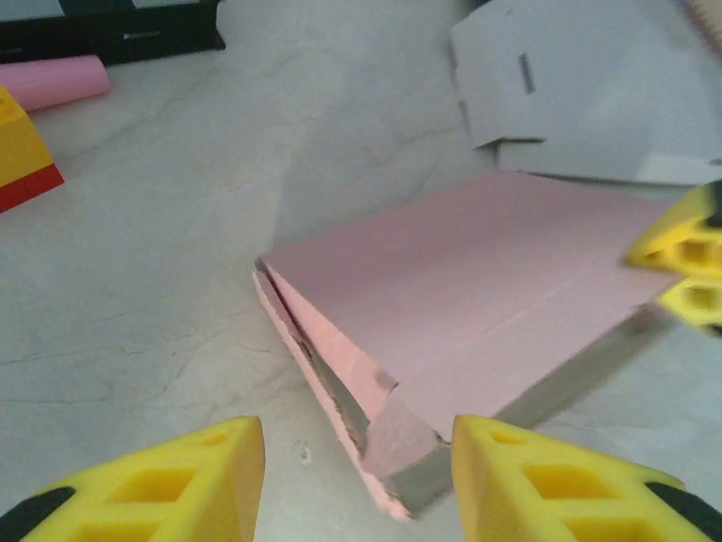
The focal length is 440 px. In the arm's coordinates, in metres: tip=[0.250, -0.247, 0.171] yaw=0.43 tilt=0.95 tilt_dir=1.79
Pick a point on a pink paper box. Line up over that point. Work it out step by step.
Pink paper box: pixel (496, 294)
Where the gripper would land: (270, 470)
Offset right in the picture: about 0.073 m
Offset up in the picture: about 0.061 m
Picture right, in the arm's axes = (cos(yaw), sin(yaw)) = (cos(0.43), sin(0.43)) = (0.909, 0.417)
Picture up, in the arm's axes = (-sin(yaw), cos(yaw)) = (-0.417, 0.909)
Move = offset right * picture right + offset up * picture up = 0.073 * (0.909, 0.417) + 0.061 * (-0.417, 0.909) = (0.041, 0.086) m
New position = tip + move = (0.250, -0.247) + (0.041, 0.086) = (0.291, -0.161) m
Length of the move = sqrt(0.041^2 + 0.086^2) = 0.095 m
Lined up before moving (within 0.02 m)? 0.095 >= 0.02, so no
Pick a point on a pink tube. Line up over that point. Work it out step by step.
Pink tube: pixel (51, 82)
Where the gripper would land: (270, 470)
Offset right in the picture: about -0.148 m
Offset up in the picture: about 0.205 m
Picture right, in the arm's axes = (cos(yaw), sin(yaw)) = (cos(0.43), sin(0.43)) = (0.909, 0.417)
Picture up, in the arm's axes = (-sin(yaw), cos(yaw)) = (-0.417, 0.909)
Move = offset right * picture right + offset up * picture up = -0.148 * (0.909, 0.417) + 0.205 * (-0.417, 0.909) = (-0.220, 0.125) m
New position = tip + move = (0.250, -0.247) + (-0.220, 0.125) = (0.030, -0.122) m
Length of the move = sqrt((-0.220)^2 + 0.125^2) = 0.253 m
Lined up before moving (within 0.02 m)? 0.253 >= 0.02, so no
